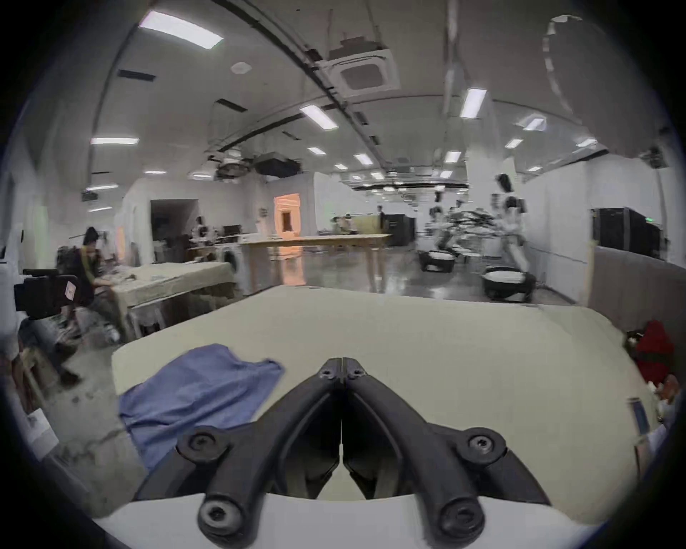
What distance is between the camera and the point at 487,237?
9.764 feet

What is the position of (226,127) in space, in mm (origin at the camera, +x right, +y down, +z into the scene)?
(-4067, -5140, 5057)

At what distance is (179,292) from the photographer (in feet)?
4.305

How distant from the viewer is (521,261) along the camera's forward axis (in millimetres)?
1810

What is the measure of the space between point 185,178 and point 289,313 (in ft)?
24.021

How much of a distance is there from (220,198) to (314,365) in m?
7.955

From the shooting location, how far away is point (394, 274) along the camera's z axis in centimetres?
375.5

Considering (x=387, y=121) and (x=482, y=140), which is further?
(x=387, y=121)

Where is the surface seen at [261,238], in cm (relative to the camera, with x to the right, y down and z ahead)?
(-107.5, -47.7, 249.3)

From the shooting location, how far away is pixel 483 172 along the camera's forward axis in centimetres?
425.3

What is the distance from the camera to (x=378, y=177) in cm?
767.8

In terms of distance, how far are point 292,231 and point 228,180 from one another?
3332 millimetres

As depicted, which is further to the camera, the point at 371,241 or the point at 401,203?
the point at 401,203

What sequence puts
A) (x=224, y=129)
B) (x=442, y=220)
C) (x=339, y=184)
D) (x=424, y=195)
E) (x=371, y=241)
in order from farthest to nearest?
(x=339, y=184), (x=424, y=195), (x=224, y=129), (x=442, y=220), (x=371, y=241)

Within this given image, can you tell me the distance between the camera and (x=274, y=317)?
33.15 inches

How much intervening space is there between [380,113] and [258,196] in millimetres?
5507

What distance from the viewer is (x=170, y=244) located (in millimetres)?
4887

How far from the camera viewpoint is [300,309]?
932 mm

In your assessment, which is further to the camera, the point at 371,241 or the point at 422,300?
the point at 371,241

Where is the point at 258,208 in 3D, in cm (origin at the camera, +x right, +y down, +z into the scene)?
(-332.2, -260.7, 730.0)

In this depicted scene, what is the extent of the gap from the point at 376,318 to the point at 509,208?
2143 millimetres

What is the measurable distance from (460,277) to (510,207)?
1.659m

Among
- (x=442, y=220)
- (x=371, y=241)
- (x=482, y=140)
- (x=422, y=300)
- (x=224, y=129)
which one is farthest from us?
(x=224, y=129)
